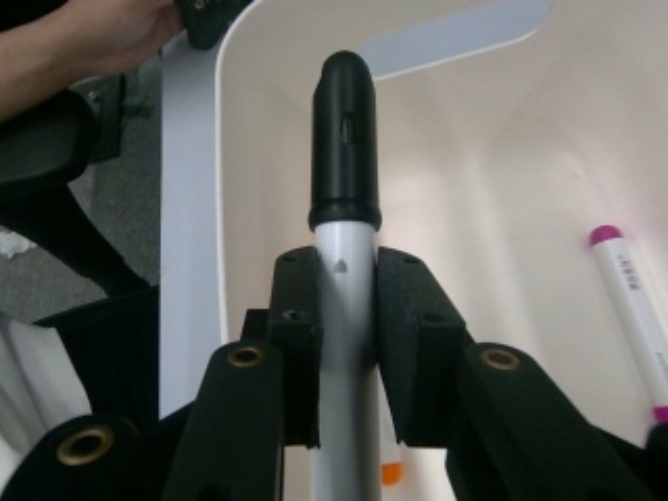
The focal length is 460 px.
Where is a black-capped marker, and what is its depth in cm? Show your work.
Pixel: (343, 157)
Edge pixels: (314, 139), (376, 139)
Size in the image = 376 - 314 = 62 px
Physical size ≈ 1.6 cm
Depth = focal length · physical size / size in the image = 460 · 1.6 / 62 = 11.9 cm
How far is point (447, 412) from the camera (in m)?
0.07
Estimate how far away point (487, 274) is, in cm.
24.9
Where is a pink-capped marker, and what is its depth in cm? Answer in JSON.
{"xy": [643, 335], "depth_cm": 20.8}
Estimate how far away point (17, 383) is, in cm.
37.1
